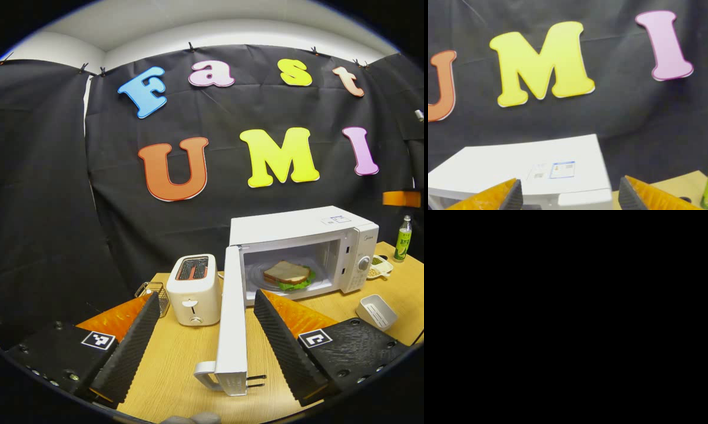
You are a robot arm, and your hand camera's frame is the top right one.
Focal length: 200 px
Guess how far the point at 655,48 is from the lens.
I'd say 644 mm.

Guess how far the point at 514,97 is from the lens.
I'd say 691 mm.

Guess how far the point at 654,98 is from the lens.
I'd say 666 mm.

Guess how far the point at 699,162 is from the lens.
I'd say 678 mm.

Guess how far the point at 528,131 is from the lens.
I'd say 707 mm.

Guess how far the point at 442,143 is from the lens.
I'd say 719 mm.

Under 1000 mm from the camera, the point at 512,17? True or false?
true

